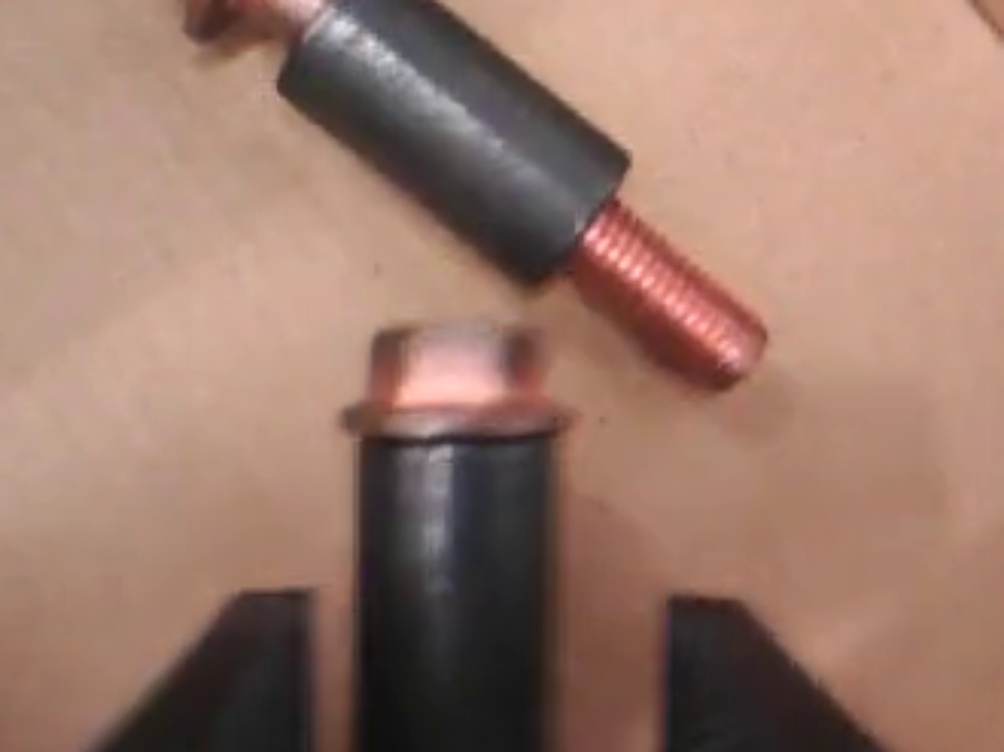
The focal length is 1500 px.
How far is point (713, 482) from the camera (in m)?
0.156
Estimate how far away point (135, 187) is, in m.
0.148
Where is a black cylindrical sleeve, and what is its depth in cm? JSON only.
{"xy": [387, 71], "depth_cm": 13.8}
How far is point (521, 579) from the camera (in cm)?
10.7
